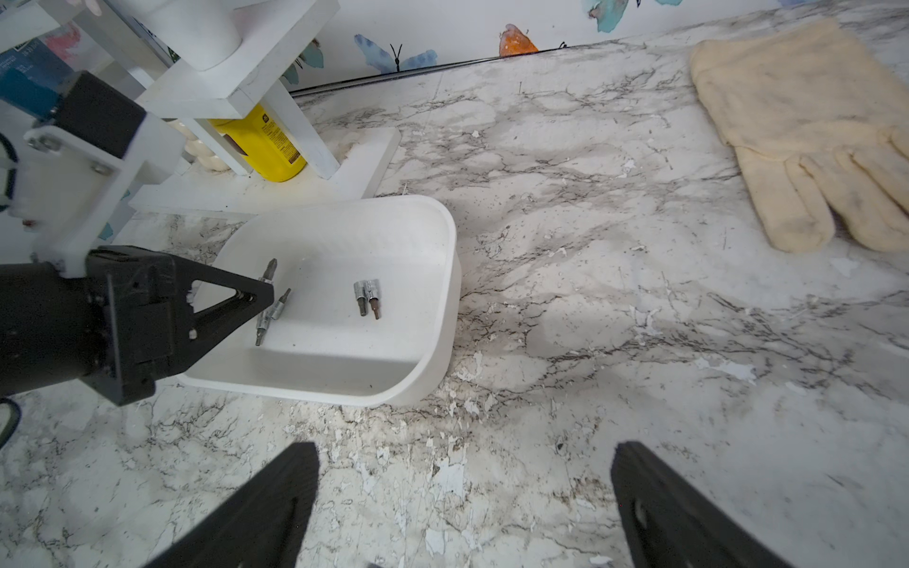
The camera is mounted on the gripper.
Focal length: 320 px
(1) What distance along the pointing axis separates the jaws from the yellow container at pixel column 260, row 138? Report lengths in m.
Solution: Something like 0.330 meters.
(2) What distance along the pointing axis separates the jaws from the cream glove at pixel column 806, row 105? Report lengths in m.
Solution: Something like 0.244 meters.
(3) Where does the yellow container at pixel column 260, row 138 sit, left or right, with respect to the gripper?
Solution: Should be left.
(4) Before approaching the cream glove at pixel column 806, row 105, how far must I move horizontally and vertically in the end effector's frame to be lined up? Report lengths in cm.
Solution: The gripper should go 29.5 centimeters right and 9.3 centimeters up.
